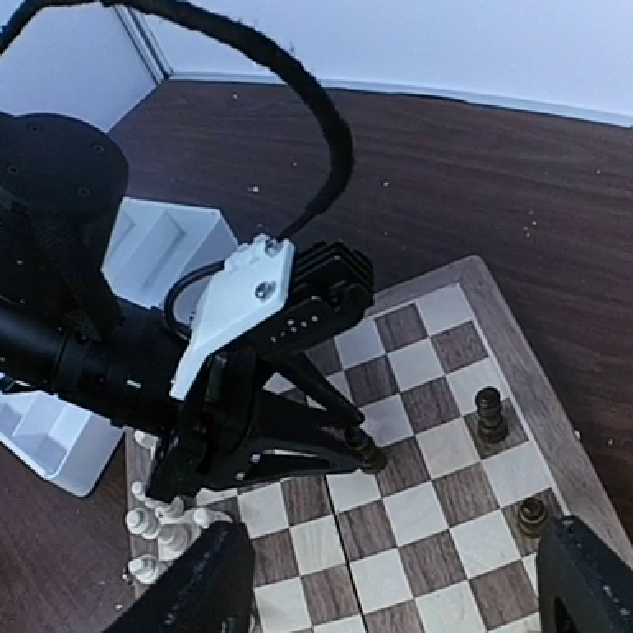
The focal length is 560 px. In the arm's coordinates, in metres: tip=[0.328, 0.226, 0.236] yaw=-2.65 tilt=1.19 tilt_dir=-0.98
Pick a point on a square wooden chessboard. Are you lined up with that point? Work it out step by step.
Square wooden chessboard: pixel (408, 556)
Going straight down, the gripper lands at: (495, 628)
Error right in the picture ~ -0.044 m
Error up in the picture ~ 0.044 m
Picture right, in the arm's axes = (cos(yaw), sin(yaw)) = (cos(-2.65), sin(-2.65)) = (-0.882, -0.472)
Picture up, in the arm's axes = (-sin(yaw), cos(yaw)) = (0.472, -0.882)
Move = error right * picture right + error up * picture up = -0.044 * (-0.882, -0.472) + 0.044 * (0.472, -0.882) = (0.060, -0.018) m
Target = tip + move = (0.328, 0.226) + (0.060, -0.018) = (0.388, 0.208) m
Distance to move = sqrt(0.060**2 + (-0.018)**2) = 0.063 m
Lined up (within 0.02 m)? 0.063 >= 0.02, so no
